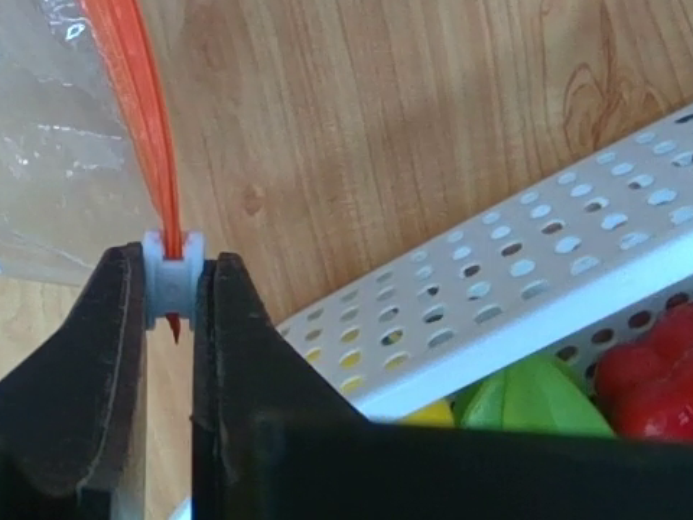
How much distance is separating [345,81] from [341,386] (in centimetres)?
8.5

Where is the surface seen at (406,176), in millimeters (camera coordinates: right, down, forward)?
(16, -24, 275)

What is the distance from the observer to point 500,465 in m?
0.036

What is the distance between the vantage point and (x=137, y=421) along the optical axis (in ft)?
0.284

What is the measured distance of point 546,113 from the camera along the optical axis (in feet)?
0.896

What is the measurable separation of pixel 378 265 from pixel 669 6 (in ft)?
0.348

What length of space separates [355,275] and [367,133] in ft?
0.149

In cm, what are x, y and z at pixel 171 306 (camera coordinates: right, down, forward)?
(-2.4, 0.6, 12.8)

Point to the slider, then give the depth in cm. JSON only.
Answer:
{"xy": [173, 269], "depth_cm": 13.4}

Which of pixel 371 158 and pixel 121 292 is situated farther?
pixel 371 158

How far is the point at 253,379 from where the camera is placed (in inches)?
3.64

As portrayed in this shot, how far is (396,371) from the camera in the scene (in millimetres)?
204

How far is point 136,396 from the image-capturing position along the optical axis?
0.090 meters

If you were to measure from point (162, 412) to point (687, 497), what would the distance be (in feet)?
0.353

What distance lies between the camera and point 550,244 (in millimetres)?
233

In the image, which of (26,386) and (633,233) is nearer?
(26,386)

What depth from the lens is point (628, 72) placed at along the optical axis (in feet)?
0.891

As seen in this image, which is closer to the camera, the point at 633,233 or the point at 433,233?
the point at 633,233
